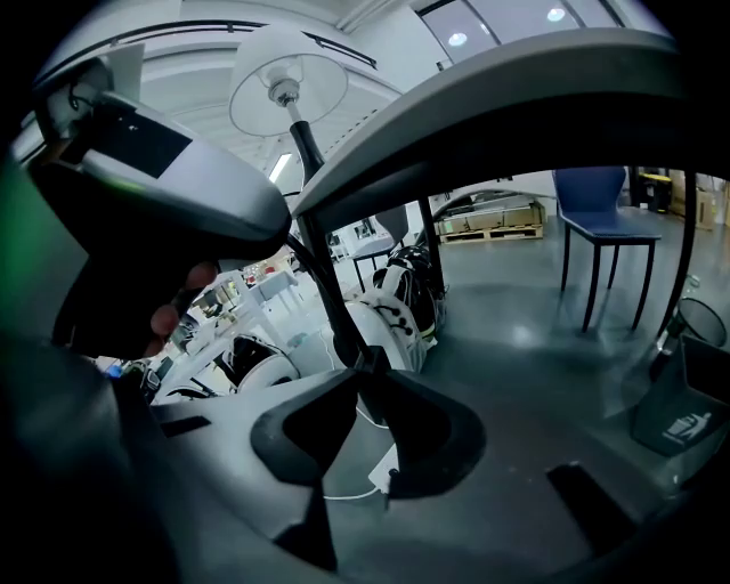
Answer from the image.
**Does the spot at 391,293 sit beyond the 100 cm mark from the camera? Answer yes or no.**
no

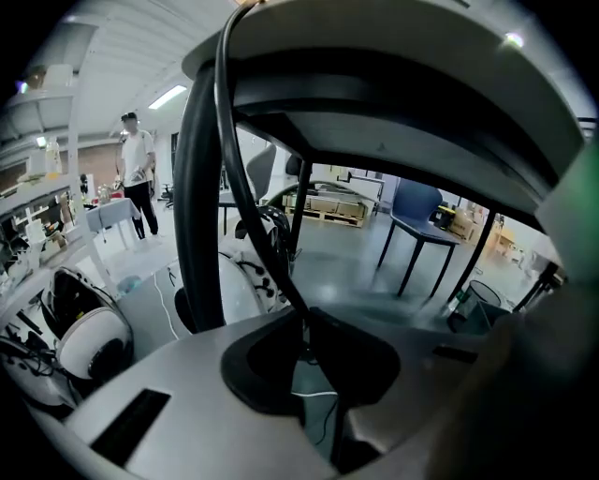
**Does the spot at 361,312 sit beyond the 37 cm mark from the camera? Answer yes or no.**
yes

